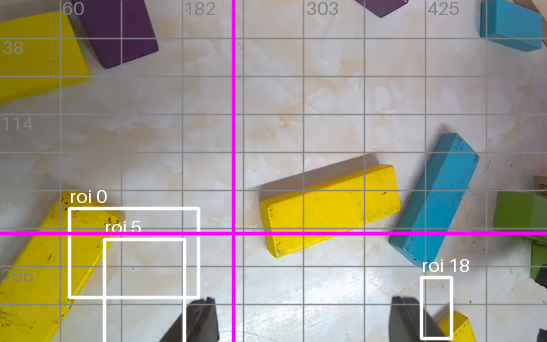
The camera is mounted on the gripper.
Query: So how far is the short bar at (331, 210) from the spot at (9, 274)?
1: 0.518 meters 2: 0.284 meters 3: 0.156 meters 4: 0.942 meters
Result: 3
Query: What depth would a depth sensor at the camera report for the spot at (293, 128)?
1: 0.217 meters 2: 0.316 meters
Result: 1
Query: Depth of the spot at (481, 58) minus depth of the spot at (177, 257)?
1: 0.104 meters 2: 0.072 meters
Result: 2
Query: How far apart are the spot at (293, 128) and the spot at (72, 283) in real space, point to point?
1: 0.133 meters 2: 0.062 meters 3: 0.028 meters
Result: 1
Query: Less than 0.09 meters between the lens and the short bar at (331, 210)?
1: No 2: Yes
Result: 1
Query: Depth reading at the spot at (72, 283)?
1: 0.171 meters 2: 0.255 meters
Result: 1
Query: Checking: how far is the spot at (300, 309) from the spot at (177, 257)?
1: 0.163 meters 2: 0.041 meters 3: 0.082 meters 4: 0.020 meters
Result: 3
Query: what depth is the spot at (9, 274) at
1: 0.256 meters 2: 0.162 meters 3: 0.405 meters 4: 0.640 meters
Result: 2
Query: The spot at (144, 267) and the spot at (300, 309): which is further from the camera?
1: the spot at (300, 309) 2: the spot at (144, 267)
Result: 1
